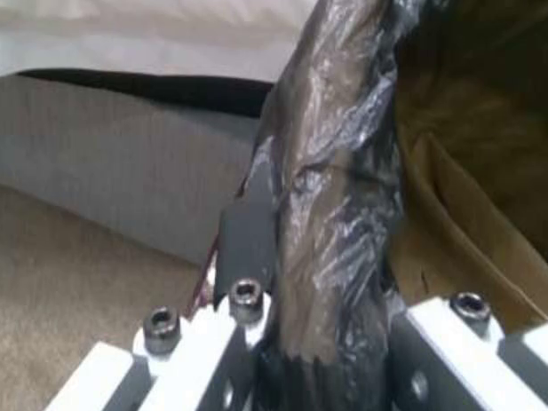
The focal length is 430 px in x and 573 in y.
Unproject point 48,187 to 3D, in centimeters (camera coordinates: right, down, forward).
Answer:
(-28.8, -1.7, 53.2)

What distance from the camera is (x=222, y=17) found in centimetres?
29.6

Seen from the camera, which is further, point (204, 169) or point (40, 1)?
point (204, 169)

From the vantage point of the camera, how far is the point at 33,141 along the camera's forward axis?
0.493m

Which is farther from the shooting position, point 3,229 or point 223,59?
point 3,229

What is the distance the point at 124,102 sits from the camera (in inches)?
17.92

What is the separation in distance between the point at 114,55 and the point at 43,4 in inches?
2.10

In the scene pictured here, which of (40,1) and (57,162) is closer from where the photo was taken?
(40,1)

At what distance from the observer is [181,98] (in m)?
0.451

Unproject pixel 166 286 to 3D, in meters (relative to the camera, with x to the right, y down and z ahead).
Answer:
(-0.142, 0.079, 0.562)

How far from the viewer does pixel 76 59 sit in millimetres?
310

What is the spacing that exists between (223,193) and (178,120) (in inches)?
3.36

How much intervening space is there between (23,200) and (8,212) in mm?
23

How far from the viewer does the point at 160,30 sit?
30.1cm

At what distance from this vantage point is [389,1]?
0.377 feet

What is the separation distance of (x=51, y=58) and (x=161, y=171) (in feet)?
0.679

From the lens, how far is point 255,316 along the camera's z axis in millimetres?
98

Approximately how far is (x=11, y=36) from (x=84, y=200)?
0.279 metres

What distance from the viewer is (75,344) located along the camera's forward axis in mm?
495

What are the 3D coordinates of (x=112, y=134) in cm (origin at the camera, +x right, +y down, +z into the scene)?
(-18.5, -6.1, 47.8)

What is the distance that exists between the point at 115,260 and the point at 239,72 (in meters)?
0.316
